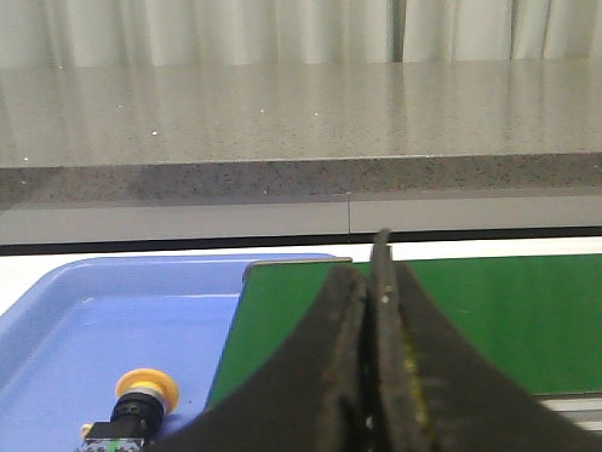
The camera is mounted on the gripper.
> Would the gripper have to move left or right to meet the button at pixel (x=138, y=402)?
From what I can see, left.
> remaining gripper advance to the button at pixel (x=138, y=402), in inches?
Around 7.3 inches forward.
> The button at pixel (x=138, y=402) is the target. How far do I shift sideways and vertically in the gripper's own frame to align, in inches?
Go 5.2 inches left and 7.1 inches down.
